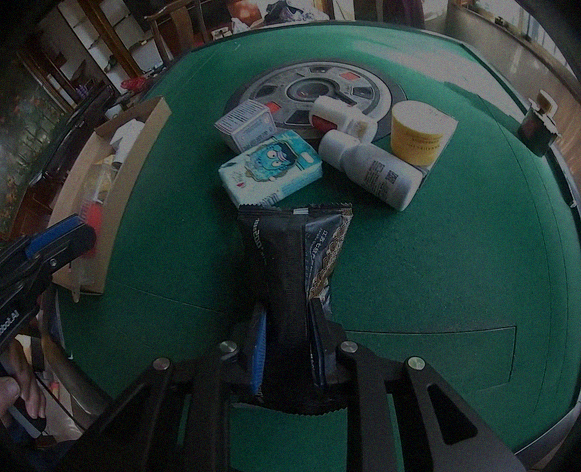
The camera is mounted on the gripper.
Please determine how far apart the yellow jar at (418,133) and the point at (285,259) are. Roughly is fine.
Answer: 114 millimetres.
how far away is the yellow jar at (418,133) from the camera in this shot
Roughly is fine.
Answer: 110 millimetres.
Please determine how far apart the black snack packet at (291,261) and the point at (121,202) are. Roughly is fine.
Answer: 239 millimetres.
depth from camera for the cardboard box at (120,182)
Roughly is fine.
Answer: 205 millimetres.
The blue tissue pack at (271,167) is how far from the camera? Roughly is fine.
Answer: 171 millimetres.
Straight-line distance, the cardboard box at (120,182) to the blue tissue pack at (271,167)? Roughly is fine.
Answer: 192 millimetres.
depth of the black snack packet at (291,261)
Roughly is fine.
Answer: 110 millimetres.
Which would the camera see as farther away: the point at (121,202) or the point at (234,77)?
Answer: The point at (234,77).
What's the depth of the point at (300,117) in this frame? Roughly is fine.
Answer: 211 millimetres.
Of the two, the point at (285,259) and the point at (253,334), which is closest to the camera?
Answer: The point at (253,334).
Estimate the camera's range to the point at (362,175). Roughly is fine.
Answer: 147 millimetres.
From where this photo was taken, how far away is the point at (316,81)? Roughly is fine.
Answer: 237 millimetres.
